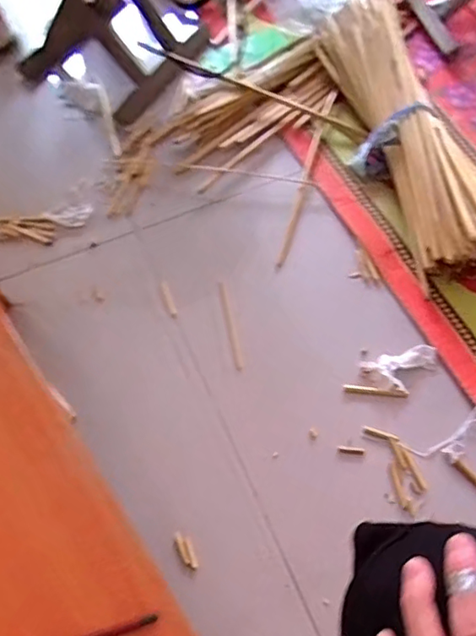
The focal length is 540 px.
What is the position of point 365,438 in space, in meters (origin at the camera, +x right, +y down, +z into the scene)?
(0.179, 0.171, 0.734)

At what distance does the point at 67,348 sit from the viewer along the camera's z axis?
837mm

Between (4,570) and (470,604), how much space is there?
1.328 ft

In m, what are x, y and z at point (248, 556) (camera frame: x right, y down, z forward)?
(0.013, 0.311, 0.674)

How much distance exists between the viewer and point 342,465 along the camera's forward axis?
0.72 m

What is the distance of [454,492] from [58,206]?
758mm

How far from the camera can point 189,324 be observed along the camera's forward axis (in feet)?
2.77

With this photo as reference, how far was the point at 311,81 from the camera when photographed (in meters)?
1.00

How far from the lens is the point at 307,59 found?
1010mm

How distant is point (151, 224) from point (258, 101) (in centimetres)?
28.4

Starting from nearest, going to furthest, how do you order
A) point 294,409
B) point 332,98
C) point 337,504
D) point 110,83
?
point 337,504 → point 294,409 → point 332,98 → point 110,83

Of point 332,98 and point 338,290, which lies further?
point 332,98

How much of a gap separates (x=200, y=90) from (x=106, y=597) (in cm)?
85.6

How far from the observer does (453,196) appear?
79.5 cm

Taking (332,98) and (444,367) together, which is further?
(332,98)

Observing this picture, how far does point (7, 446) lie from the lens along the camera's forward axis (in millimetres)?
543

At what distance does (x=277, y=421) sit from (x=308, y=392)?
0.06 m

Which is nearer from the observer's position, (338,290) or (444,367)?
(444,367)

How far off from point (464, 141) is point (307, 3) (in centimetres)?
37.2

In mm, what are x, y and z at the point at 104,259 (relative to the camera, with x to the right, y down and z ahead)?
(-205, -84, 904)

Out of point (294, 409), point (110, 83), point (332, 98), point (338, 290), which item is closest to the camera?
point (294, 409)

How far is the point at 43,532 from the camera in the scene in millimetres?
497

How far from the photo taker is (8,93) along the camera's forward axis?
3.449 ft
